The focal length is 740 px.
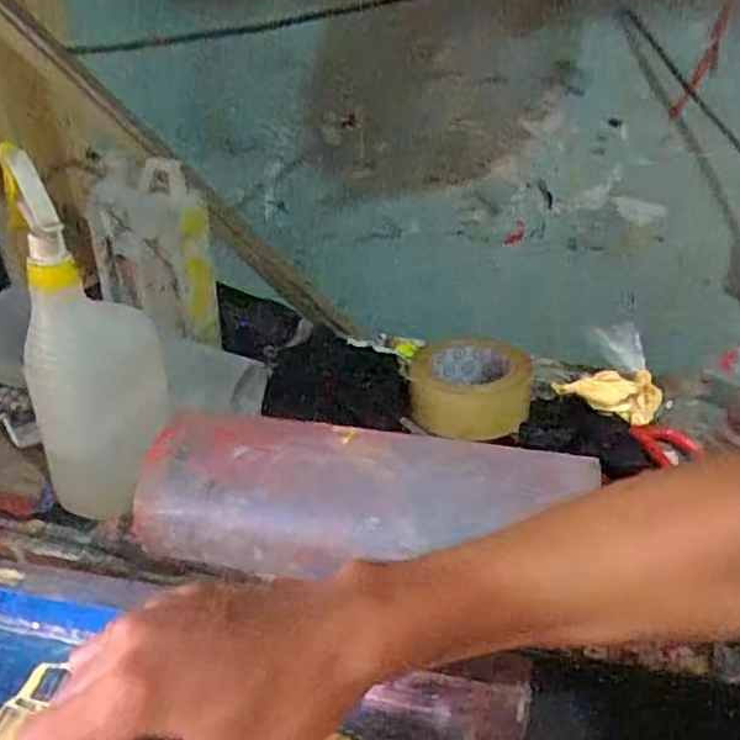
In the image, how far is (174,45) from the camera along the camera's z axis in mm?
765

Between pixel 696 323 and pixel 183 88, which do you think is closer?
pixel 183 88

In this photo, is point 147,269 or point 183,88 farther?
point 183,88

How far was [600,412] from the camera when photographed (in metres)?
0.68

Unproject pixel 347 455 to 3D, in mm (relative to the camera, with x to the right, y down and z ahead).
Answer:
(-15, 60, 511)

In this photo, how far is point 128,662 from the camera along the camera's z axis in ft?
0.85

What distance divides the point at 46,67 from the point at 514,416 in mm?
561

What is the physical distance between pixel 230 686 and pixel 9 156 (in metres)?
0.40

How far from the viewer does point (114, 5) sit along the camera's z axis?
753 mm

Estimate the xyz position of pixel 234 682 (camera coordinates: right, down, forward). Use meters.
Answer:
(-0.049, 0.113, 0.263)

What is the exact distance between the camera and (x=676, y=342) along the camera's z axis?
114.3 cm

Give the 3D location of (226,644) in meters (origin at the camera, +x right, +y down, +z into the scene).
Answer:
(-0.053, 0.101, 0.270)

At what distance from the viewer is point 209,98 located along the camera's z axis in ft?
2.60

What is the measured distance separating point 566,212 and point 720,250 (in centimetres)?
22.2

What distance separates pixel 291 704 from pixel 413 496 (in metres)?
0.24

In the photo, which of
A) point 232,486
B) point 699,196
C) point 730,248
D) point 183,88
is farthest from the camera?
point 730,248

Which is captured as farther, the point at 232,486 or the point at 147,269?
the point at 147,269

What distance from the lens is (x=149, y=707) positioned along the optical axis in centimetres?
25.4

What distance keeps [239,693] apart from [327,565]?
235 mm

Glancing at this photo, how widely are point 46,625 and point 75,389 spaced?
0.519 ft

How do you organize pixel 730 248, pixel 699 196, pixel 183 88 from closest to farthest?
pixel 183 88 → pixel 699 196 → pixel 730 248

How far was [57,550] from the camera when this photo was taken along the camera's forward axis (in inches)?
22.99

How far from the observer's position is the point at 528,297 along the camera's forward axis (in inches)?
46.23
